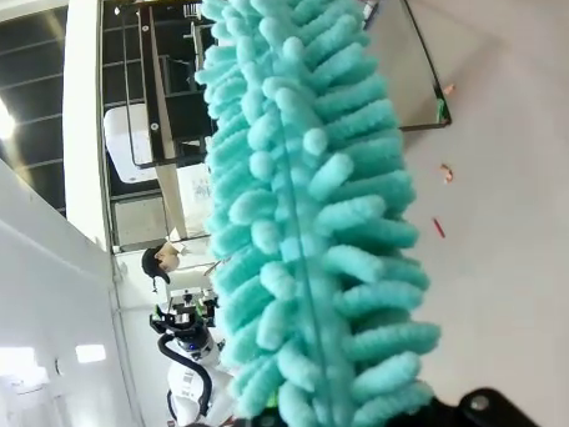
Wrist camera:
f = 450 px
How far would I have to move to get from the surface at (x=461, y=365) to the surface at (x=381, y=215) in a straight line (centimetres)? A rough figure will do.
~53 cm
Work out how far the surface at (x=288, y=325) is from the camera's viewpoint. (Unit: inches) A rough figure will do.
~5 in
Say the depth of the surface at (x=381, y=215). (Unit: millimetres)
~125 mm
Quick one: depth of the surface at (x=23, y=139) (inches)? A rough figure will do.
~187 in
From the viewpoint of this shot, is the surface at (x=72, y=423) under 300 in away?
yes
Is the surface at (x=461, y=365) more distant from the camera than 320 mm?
yes
